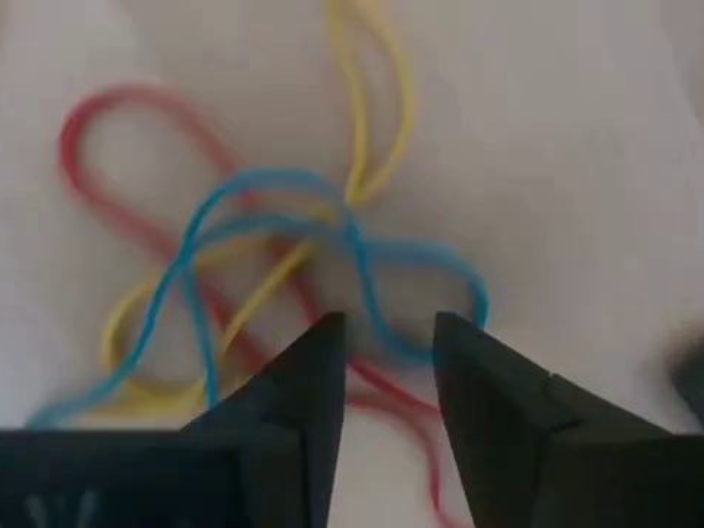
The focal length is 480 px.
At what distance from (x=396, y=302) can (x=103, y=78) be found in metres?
0.076

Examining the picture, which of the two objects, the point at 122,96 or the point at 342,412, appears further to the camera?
the point at 342,412

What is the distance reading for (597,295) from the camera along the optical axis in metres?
0.114

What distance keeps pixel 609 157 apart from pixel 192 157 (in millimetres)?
90

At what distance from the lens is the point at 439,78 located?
9.7 centimetres

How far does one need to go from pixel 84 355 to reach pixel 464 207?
0.297ft

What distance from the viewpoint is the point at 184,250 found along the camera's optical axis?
0.330 ft

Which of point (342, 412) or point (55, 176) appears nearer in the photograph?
point (55, 176)

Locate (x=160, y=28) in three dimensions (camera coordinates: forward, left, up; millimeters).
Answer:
(89, 37, 45)

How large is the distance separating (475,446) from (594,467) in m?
0.032

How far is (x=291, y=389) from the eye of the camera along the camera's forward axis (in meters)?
0.069

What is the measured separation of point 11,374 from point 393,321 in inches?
3.41

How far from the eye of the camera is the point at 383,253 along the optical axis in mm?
106

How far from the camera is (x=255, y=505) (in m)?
0.038

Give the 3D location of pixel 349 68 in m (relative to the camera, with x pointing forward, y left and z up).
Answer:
(0.095, 0.001, 0.039)

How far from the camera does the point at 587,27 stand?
0.098 m

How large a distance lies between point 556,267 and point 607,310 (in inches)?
0.72

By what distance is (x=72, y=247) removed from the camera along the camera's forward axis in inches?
3.85

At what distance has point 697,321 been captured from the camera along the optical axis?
12.0 cm

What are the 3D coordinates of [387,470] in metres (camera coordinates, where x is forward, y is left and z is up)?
(0.121, -0.009, -0.052)
